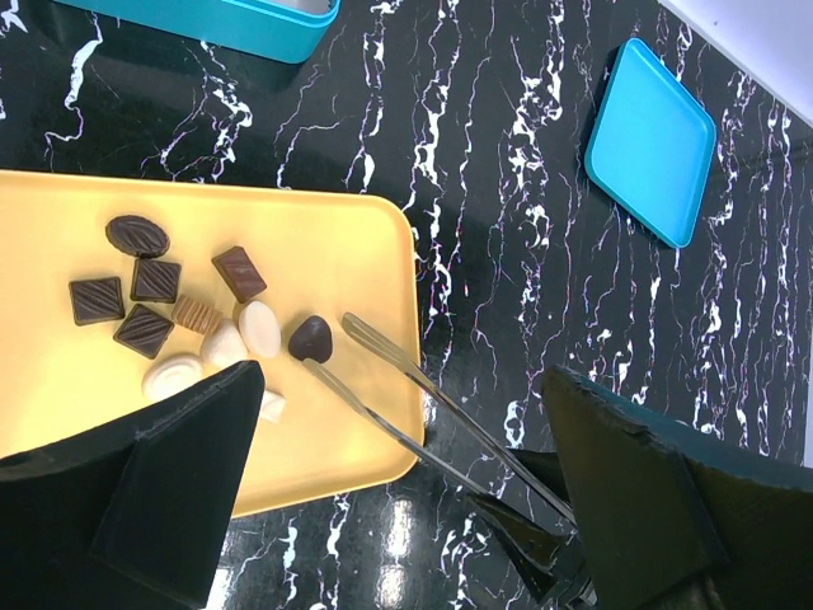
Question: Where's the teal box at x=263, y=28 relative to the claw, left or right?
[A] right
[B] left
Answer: B

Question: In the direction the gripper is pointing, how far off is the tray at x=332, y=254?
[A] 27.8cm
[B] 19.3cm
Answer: B

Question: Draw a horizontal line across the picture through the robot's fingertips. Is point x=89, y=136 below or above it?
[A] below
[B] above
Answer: B

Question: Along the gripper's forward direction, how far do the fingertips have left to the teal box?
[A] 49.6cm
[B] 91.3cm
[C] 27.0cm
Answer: C

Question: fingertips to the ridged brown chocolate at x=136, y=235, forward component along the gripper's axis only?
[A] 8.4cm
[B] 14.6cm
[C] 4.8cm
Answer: B

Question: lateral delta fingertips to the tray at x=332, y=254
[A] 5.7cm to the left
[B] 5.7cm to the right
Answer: A

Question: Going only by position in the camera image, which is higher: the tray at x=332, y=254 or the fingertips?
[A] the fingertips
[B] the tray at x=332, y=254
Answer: B

